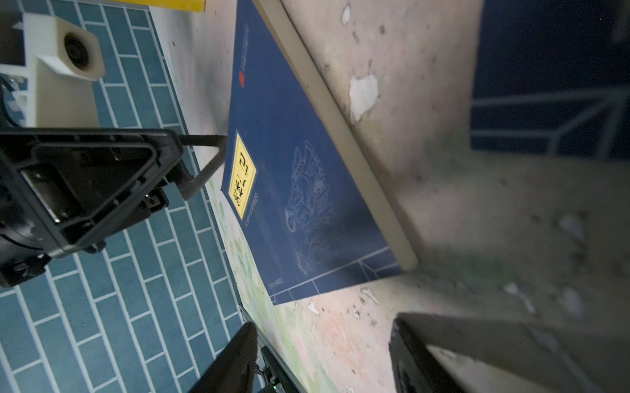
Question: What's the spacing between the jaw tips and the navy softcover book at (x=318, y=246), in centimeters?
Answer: 3.7

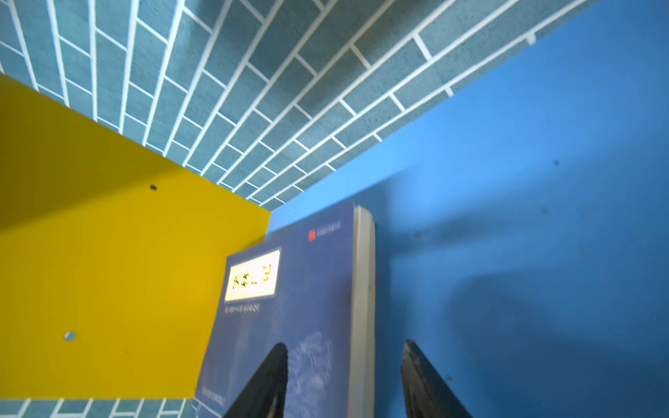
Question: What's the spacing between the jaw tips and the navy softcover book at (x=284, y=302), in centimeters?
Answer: 7.7

